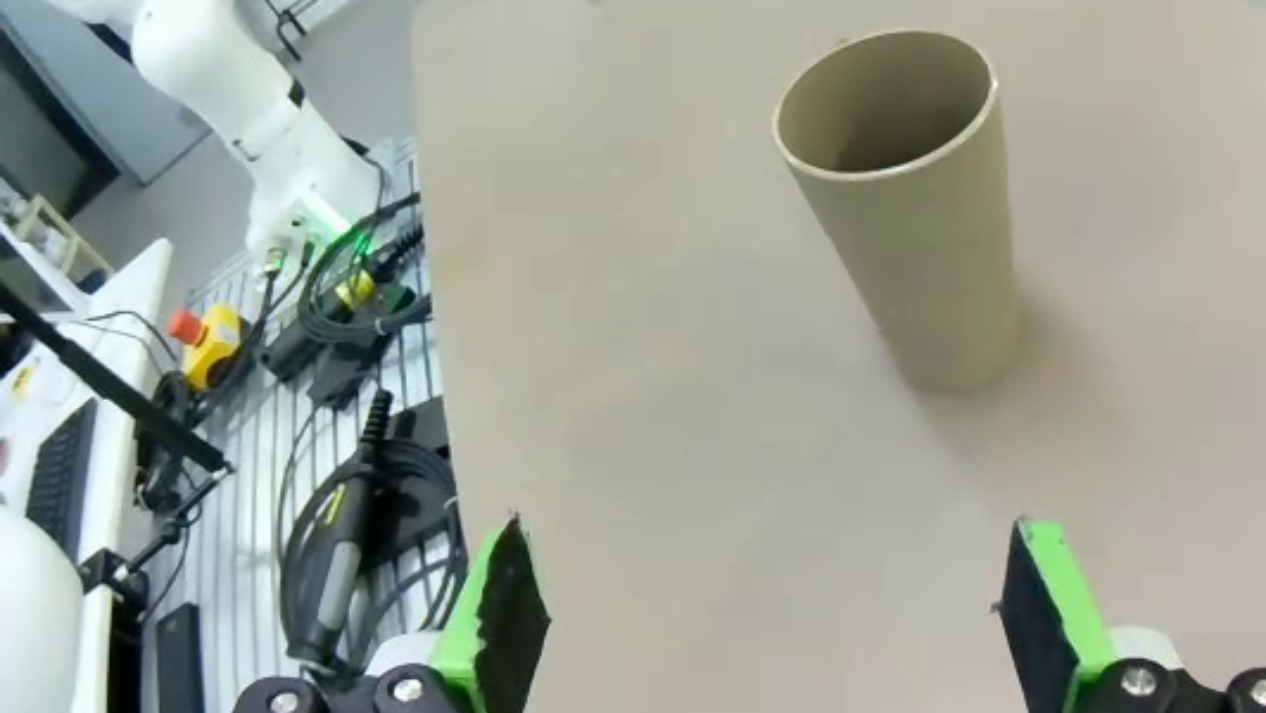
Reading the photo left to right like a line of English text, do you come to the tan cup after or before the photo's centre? after
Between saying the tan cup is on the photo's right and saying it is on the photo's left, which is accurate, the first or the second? the first
